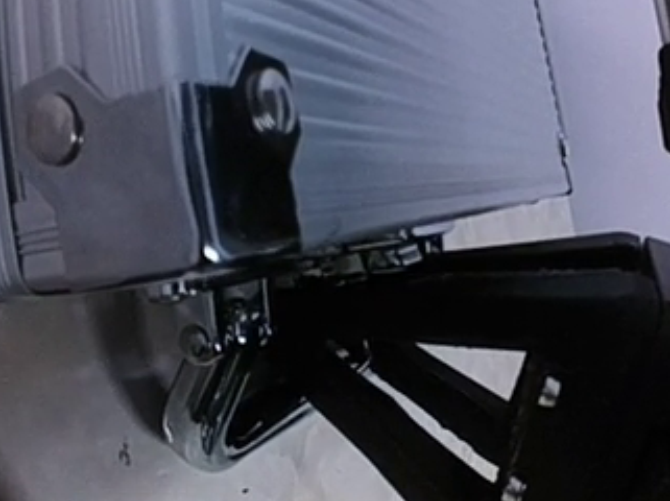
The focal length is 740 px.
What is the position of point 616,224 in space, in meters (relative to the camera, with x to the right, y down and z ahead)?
(0.265, -0.022, 0.661)

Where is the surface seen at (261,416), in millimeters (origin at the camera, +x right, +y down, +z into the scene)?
(-15, 33, 146)

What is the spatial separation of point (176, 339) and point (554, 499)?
0.256 feet

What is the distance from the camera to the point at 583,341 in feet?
0.363

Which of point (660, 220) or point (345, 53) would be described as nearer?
point (345, 53)

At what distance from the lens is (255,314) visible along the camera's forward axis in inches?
4.61

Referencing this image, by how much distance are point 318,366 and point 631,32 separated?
595 millimetres

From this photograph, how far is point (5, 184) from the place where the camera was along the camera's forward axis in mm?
64

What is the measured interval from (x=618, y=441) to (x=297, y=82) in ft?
0.252

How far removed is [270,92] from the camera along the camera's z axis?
0.219ft

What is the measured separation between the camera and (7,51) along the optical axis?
63mm

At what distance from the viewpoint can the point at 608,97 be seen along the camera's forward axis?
0.643 m

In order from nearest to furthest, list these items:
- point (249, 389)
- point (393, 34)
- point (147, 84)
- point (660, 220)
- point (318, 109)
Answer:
point (147, 84) < point (318, 109) < point (393, 34) < point (249, 389) < point (660, 220)

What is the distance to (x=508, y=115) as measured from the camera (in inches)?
6.40

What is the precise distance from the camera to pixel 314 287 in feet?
0.473

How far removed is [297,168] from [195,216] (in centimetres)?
1.8

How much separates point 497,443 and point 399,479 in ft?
0.067

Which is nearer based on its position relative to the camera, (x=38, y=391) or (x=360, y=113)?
(x=360, y=113)

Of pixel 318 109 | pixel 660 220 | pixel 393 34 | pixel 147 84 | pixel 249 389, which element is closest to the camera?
pixel 147 84

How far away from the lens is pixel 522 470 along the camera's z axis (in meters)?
0.115

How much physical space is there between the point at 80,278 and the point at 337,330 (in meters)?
0.086

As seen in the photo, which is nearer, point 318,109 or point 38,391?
point 318,109

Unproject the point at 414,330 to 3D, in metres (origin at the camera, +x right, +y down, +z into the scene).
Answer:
(0.014, 0.015, 0.132)
